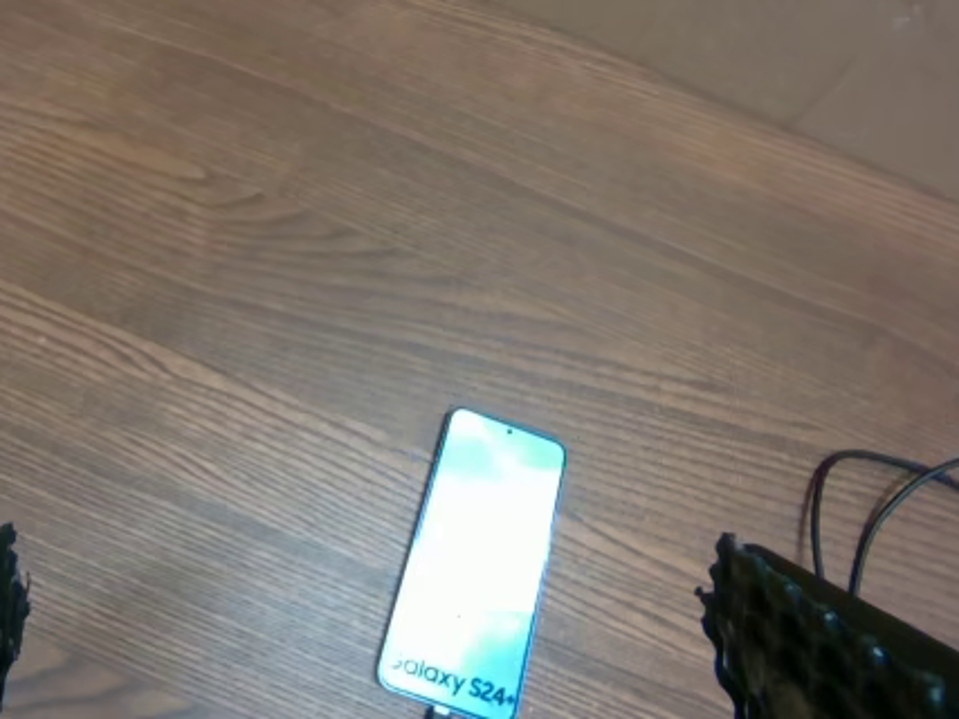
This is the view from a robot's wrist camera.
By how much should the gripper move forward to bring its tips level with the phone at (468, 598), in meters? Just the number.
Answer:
0.22
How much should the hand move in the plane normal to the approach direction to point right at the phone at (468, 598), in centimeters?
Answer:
5 to the right; 24 down
